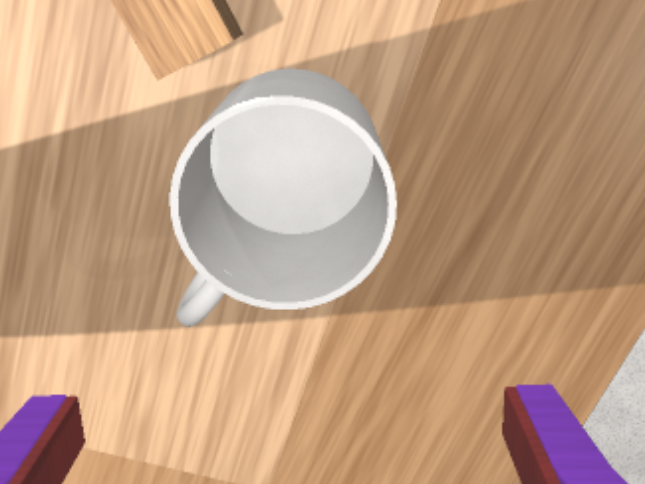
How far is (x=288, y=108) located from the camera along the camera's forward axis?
0.964 feet

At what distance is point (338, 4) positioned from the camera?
280 mm

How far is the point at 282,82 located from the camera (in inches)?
9.87

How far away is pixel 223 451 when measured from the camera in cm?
37.2

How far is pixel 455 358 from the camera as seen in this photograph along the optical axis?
35.1cm

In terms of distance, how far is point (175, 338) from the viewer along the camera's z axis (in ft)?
1.130

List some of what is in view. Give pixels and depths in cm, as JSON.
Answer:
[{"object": "block", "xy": [177, 16], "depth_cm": 24.9}, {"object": "mug", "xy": [282, 197], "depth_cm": 31.0}]
